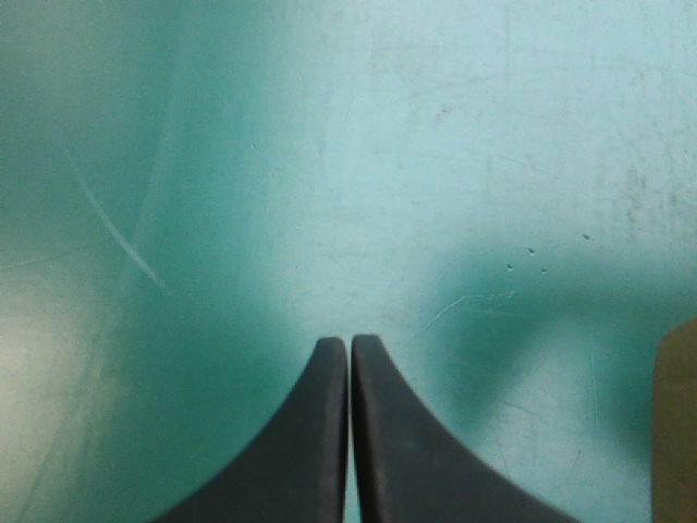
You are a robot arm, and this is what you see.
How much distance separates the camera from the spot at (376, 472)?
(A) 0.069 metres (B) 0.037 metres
(A) 0.069 metres

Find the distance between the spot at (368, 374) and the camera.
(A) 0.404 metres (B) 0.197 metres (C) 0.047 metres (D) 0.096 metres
(D) 0.096 metres

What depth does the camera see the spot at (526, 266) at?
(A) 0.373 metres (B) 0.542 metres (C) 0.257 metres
(C) 0.257 metres

